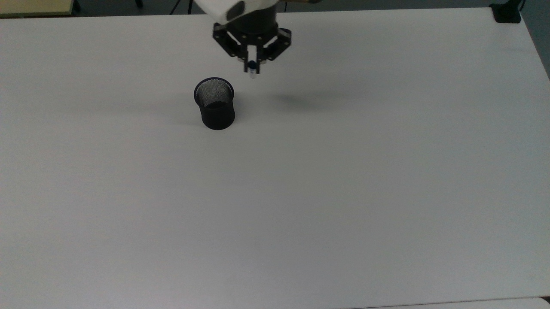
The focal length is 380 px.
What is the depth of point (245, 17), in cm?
55.8
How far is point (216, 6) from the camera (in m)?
0.499
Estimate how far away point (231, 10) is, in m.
0.507
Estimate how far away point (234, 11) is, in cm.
51.2
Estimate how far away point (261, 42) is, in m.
0.626
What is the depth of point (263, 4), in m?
0.529
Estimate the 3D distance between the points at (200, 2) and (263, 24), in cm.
10.4
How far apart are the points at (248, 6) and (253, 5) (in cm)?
0.7
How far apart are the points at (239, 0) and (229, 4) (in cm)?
1.5
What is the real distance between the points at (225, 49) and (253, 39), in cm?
5.6
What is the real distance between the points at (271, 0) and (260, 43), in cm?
10.3
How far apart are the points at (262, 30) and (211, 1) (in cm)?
10.6
